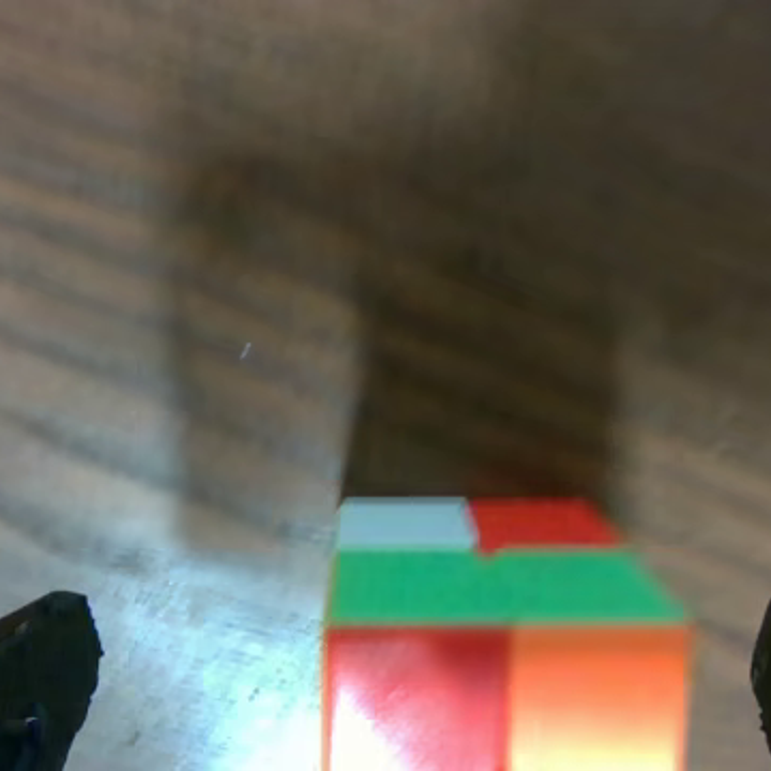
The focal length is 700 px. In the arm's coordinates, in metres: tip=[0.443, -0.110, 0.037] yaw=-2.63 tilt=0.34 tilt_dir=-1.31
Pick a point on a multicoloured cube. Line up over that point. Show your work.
Multicoloured cube: at (506, 635)
Going straight down, the gripper lands at: (408, 632)
Offset right in the picture ≈ 0.012 m
Offset up in the picture ≈ 0.003 m
Picture right, in the arm's axes = (cos(yaw), sin(yaw)) = (cos(-2.63), sin(-2.63)) = (-0.872, -0.490)
Picture up, in the arm's axes = (-sin(yaw), cos(yaw)) = (0.490, -0.872)
Move = offset right · picture right + offset up · picture up = 0.012 · (-0.872, -0.490) + 0.003 · (0.490, -0.872) = (-0.009, -0.008) m
Target = tip + move = (0.443, -0.110) + (-0.009, -0.008) = (0.434, -0.118) m
Length of the move = √((-0.009)² + (-0.008)²) = 0.012 m
Already lined up (within 0.02 m)? 0.012 < 0.02, so yes
